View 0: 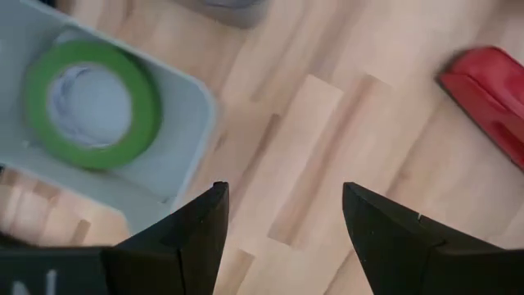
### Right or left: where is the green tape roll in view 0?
Left

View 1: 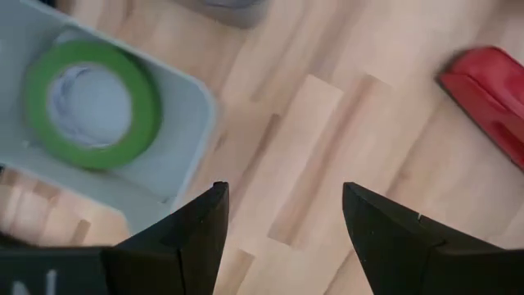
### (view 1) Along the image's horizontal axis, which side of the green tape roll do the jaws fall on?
Right

